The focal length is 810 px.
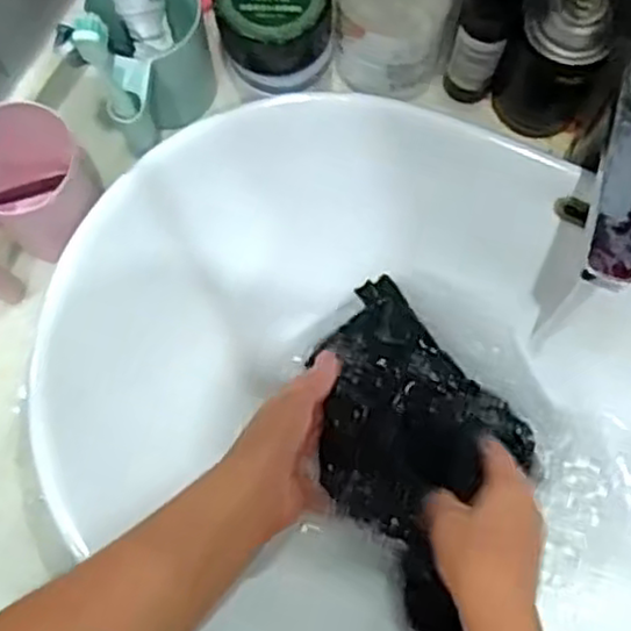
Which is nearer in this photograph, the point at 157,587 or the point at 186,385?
the point at 157,587

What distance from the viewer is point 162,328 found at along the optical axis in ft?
1.913

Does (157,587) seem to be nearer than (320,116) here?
Yes

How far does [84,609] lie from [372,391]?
28.7 cm

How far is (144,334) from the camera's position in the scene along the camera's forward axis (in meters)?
0.576

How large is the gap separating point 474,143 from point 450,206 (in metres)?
0.050

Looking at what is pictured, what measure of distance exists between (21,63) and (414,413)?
37.8cm

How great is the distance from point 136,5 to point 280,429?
0.284m

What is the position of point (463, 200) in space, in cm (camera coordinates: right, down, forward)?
(11.2, -8.7, 61.3)

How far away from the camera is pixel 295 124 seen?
1.907 feet

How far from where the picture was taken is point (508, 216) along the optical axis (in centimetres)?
61.1

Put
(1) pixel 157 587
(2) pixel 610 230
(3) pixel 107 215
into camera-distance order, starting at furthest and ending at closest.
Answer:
1. (3) pixel 107 215
2. (2) pixel 610 230
3. (1) pixel 157 587

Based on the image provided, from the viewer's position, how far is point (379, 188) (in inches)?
24.12

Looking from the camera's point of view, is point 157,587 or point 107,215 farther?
point 107,215

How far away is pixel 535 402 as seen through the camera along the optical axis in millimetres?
621

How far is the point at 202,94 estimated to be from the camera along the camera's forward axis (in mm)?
592

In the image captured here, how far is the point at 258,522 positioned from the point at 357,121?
0.298 meters

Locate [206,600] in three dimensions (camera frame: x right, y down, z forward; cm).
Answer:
(-5.7, 14.9, 42.2)

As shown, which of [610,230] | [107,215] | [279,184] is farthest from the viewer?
[279,184]

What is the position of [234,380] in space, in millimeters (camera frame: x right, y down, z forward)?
(-61, 49, 614)

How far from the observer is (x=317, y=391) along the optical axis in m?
0.507

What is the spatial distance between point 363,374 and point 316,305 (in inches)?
2.59

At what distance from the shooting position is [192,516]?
43.1cm
